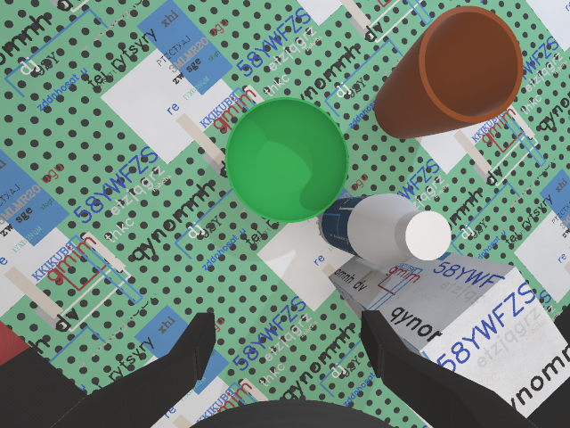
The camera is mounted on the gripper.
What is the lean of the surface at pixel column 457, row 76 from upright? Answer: Approx. 7 degrees.
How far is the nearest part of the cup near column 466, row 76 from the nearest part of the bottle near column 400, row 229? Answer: Approx. 3 inches.
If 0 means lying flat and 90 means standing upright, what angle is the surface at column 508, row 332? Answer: Approx. 0 degrees.
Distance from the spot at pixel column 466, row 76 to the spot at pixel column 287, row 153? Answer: Approx. 8 inches.
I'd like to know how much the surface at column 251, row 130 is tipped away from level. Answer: Approx. 42 degrees.
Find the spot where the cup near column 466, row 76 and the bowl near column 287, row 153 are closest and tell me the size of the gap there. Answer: Approx. 2 inches.
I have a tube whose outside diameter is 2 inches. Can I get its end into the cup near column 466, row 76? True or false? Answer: True.
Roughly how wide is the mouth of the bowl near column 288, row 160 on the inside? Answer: Approx. 5 inches.
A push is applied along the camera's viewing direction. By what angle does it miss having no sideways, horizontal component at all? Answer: Approx. 8 degrees.
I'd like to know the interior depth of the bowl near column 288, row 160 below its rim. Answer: Approx. 1 inch.
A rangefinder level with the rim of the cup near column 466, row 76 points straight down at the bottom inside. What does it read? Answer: Approx. 4 inches.
